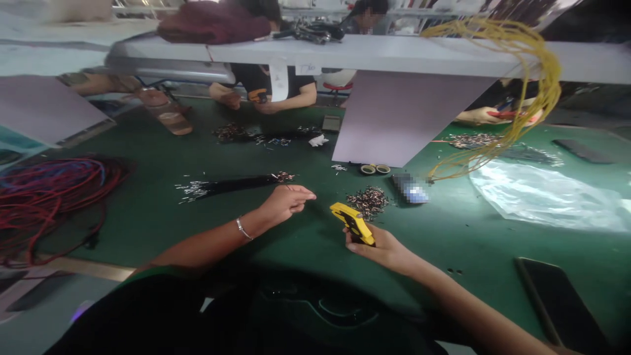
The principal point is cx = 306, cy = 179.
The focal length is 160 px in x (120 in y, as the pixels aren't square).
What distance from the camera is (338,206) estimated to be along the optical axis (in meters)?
0.28

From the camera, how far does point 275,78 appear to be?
0.22 metres

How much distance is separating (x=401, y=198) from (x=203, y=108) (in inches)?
40.81

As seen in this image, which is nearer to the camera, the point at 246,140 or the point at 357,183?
the point at 357,183

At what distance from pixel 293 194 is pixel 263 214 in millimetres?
73

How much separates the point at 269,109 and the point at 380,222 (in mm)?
690

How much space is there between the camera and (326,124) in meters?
0.66

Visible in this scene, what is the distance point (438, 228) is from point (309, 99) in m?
0.85

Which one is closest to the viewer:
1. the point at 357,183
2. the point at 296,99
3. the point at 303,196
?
the point at 303,196

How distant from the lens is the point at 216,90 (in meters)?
0.76

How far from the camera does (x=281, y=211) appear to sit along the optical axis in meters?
0.29

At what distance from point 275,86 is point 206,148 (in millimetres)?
468

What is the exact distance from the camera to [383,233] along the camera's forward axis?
0.891 feet

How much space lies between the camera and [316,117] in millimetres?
769

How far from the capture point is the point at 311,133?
2.086 feet

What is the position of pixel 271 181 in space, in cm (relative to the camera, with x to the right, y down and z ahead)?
(-10.6, 0.8, 47.8)

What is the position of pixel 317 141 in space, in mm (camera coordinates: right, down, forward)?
(42, -185, 576)

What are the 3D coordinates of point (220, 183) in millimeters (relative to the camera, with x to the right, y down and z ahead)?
(-255, 18, 466)

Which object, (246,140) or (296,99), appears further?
(296,99)

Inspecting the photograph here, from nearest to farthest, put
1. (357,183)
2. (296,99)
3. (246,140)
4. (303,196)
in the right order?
(303,196) < (357,183) < (246,140) < (296,99)

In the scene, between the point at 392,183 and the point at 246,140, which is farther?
the point at 246,140

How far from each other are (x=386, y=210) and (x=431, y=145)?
0.45 m

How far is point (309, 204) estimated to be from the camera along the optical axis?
1.408 feet
